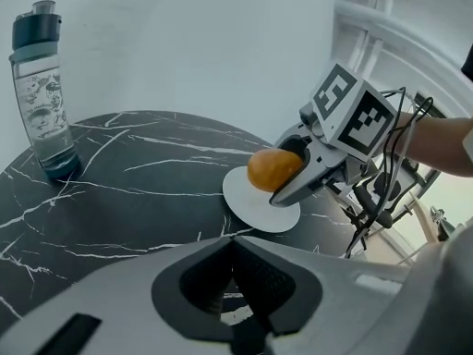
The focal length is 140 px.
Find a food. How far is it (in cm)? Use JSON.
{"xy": [272, 169], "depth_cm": 18.2}
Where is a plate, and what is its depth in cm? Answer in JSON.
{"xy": [252, 210], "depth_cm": 22.5}
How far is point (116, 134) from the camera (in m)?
0.282
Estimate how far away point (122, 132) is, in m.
0.293
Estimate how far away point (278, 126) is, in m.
1.441
